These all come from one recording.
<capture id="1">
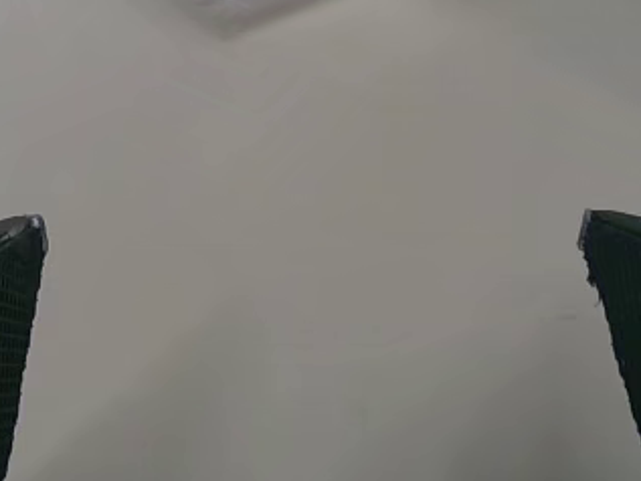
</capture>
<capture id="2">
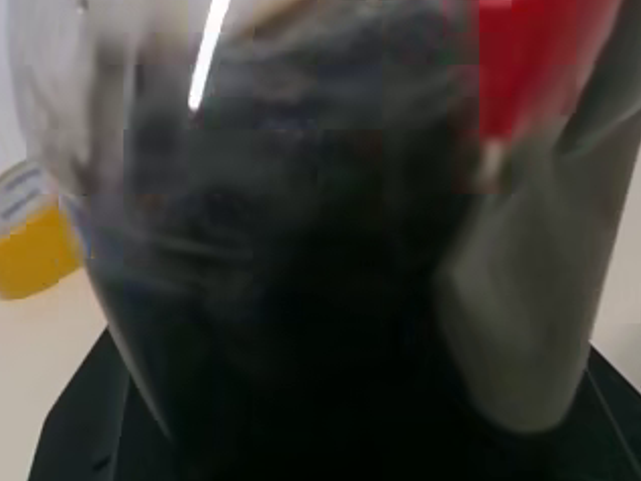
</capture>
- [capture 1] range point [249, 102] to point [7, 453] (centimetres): 16.0
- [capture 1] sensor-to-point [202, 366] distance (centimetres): 16.1
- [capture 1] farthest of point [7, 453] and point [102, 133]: point [102, 133]
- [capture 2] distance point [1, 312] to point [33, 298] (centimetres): 2.3
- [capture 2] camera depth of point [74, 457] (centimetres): 6.6
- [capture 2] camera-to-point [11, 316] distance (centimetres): 43.8
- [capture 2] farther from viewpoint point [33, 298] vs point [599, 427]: point [33, 298]
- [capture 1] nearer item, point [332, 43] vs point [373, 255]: point [373, 255]
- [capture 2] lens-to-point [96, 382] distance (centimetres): 7.4
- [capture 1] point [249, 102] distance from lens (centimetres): 23.2
